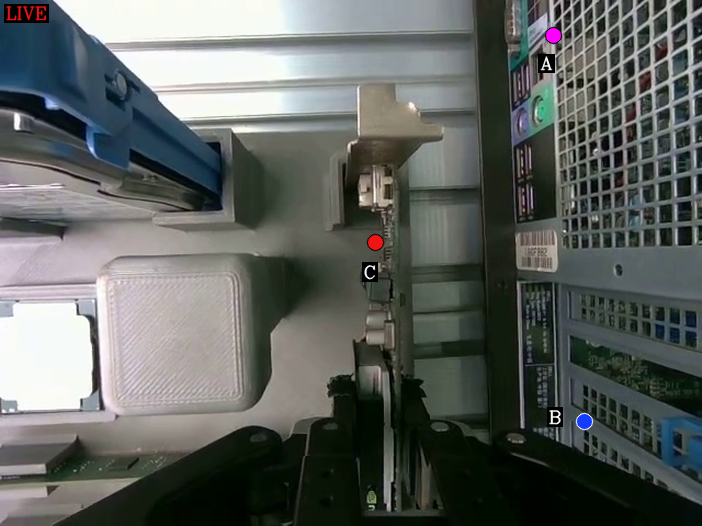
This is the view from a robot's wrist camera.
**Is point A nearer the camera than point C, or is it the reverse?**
point A

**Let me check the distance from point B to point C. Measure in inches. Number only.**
4.9

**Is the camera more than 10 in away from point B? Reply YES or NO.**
NO

